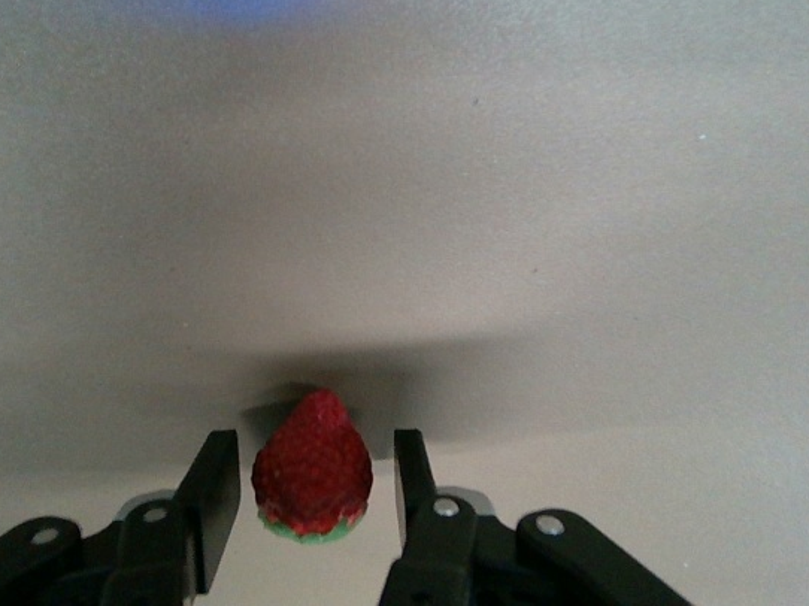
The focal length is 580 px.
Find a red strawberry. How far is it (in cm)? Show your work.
Location: (312, 478)
Edge pixels: (255, 496), (363, 442)
Apparent span = sqrt((363 - 255)^2 + (496 - 442)^2) = 121 px
True span ≈ 3.1 cm
Depth = focal length * true span / apparent span = 580 * 3.1 / 121 = 14.9 cm
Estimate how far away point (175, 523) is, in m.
0.11
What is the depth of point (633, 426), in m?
0.17
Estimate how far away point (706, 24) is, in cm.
12.0
